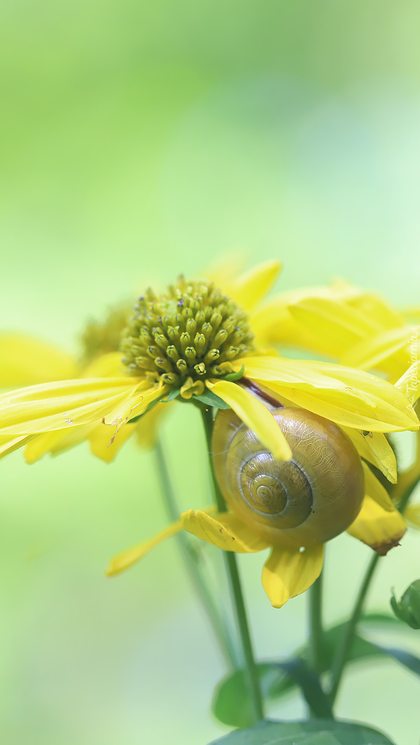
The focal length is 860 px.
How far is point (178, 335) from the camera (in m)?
0.118
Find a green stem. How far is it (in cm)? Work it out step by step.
Pixel: (236, 586)
Opposite edges: (203, 407), (259, 720)
Size in the image = √((259 - 203)² + (720 - 407)²) = 318 px
Actual size ≈ 4.1 cm
Distance = focal length · actual size / size in the image = 860 · 4.1 / 318 = 11.1 cm
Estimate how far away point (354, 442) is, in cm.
10.5
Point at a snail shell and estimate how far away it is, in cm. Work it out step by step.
Pixel: (293, 482)
Opposite edges: (212, 443), (359, 508)
Size in the image = √((359 - 212)² + (508 - 443)²) = 161 px
Actual size ≈ 1.9 cm
Distance = focal length · actual size / size in the image = 860 · 1.9 / 161 = 10.1 cm
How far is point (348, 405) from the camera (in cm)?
10.2
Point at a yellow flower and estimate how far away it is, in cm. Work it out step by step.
Pixel: (283, 559)
Opposite edges: (110, 561), (403, 530)
Size in the image = √((403 - 110)² + (561 - 530)²) = 295 px
Actual size ≈ 3.7 cm
Distance = focal length · actual size / size in the image = 860 · 3.7 / 295 = 10.8 cm
